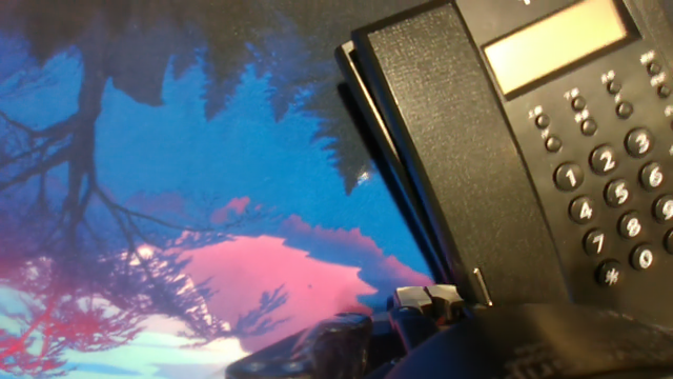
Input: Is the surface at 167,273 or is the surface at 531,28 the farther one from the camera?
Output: The surface at 167,273.
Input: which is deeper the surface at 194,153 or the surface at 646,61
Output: The surface at 194,153.
